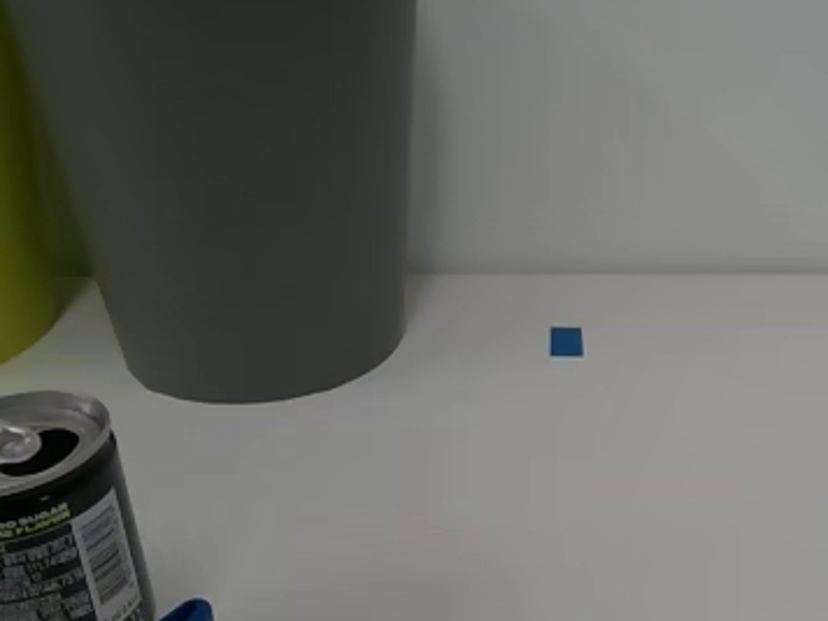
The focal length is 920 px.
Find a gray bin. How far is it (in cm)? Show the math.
Position in the image: (231, 147)
Endpoints: (61, 156), (408, 156)
Size in pixels = 408 - 61 = 347 px
Real size: about 16.2 cm
Distance from the camera = focal length * real size / size in pixels = 920 * 16.2 / 347 = 43.0 cm
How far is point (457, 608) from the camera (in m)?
0.342
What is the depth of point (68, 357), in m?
0.516
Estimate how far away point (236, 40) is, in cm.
37.5
